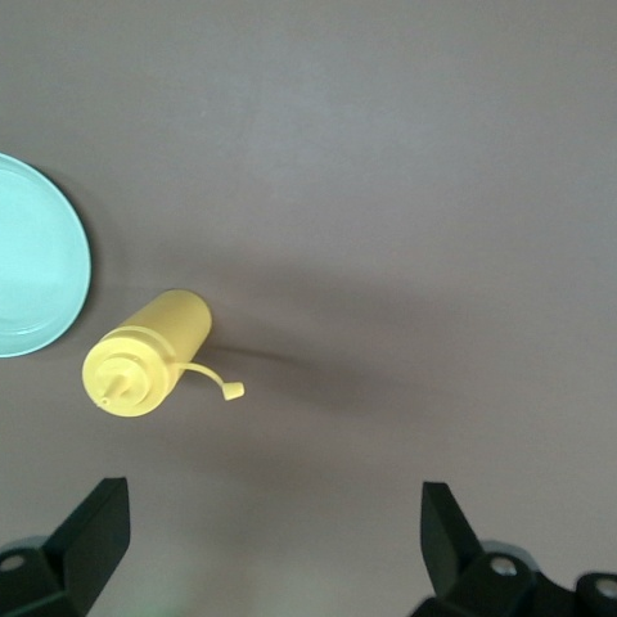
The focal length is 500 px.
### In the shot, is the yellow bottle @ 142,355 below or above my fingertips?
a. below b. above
b

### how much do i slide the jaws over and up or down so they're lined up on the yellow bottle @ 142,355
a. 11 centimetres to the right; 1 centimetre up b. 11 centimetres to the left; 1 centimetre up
b

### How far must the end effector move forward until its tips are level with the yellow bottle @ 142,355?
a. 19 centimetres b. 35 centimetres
a

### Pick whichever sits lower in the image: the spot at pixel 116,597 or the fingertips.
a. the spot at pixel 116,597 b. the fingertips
a

